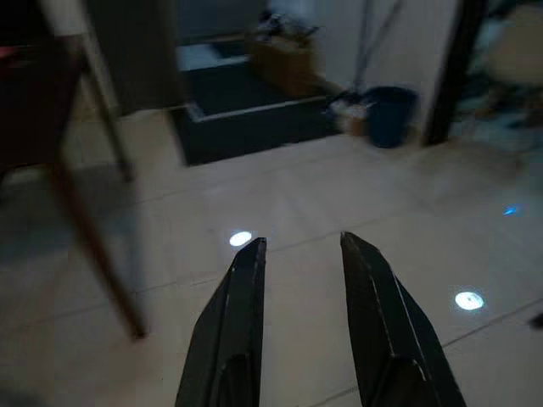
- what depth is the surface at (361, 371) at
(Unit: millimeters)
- About 79 mm from the camera.
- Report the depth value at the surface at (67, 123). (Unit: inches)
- 32.4 in or so.
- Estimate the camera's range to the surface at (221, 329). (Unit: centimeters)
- I'd estimate 7.0 cm.
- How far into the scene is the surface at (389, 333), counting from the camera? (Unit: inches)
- 2.7 in, roughly.
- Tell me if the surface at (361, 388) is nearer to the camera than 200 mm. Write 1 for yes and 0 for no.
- 1
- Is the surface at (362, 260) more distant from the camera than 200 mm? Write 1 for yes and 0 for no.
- 0
